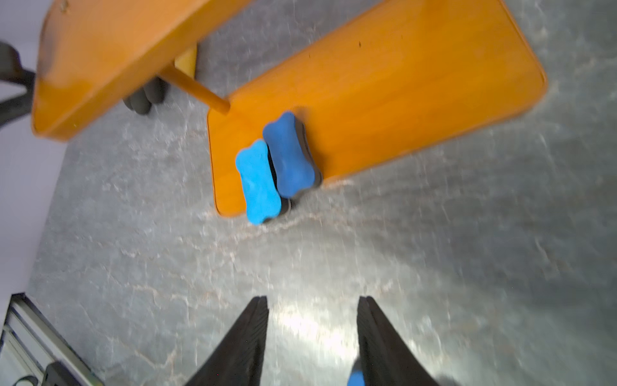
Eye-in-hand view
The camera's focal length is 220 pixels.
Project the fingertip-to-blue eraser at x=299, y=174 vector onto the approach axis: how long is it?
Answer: 10 centimetres
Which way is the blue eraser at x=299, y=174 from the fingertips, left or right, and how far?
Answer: left: 1 centimetre
